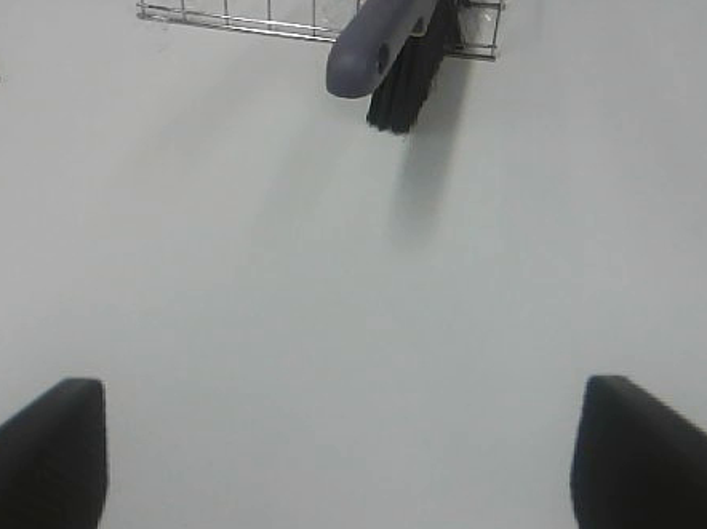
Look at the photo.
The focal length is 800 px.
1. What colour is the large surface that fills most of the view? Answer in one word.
White
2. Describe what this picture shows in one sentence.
A mostly bare, pale surface has a metal wire rack and a dark-bristled item with a grey rounded part at its top edge, with two dark gripper fingers in the lower corners.
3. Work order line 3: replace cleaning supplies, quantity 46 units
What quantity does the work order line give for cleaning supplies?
The work order line gives a quantity of 46 units.
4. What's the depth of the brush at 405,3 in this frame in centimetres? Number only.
45.0
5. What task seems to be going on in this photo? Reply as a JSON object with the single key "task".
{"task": "unclear, possibly reaching toward items at the top edge of a white surface"}
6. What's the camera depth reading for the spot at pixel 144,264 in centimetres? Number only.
47.7
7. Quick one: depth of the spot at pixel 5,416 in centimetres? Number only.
40.7
